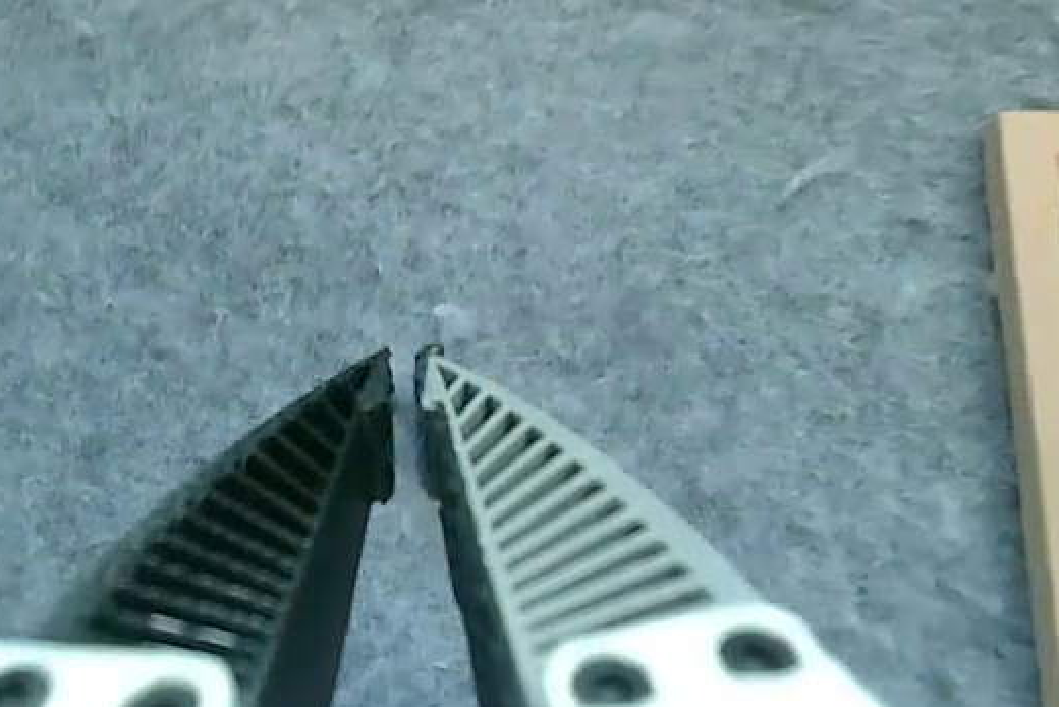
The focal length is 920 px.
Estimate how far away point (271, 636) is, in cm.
8.1
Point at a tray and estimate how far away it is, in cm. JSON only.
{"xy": [1031, 367], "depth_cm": 17.6}
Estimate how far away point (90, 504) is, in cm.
20.4
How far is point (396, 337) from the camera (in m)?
0.202
